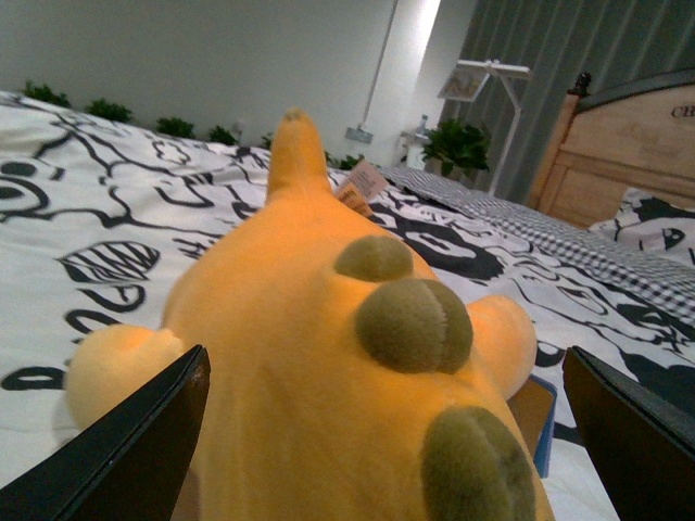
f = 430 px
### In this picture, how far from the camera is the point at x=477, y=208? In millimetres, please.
1173

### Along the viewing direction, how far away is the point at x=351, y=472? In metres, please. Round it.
0.07

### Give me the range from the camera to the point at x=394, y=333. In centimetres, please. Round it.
8

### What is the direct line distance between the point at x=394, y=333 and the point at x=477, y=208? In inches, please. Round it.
46

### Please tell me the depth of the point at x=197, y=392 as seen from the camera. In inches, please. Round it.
4

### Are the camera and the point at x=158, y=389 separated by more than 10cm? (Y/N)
N

